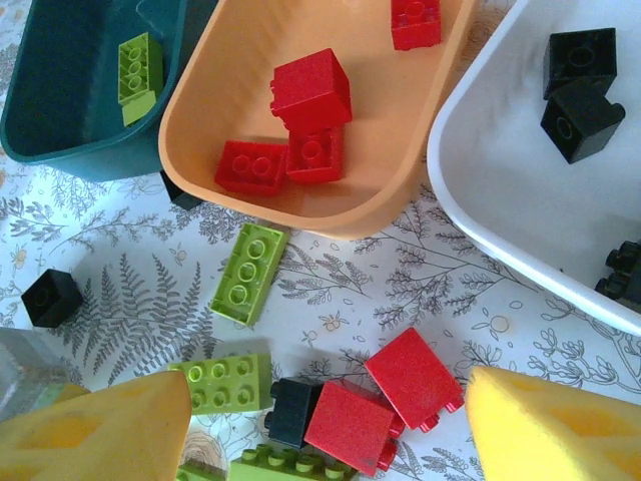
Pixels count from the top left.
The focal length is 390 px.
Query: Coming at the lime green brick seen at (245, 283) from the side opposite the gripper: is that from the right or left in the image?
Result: left
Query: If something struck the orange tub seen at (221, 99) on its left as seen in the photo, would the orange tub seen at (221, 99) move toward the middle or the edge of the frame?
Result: the middle
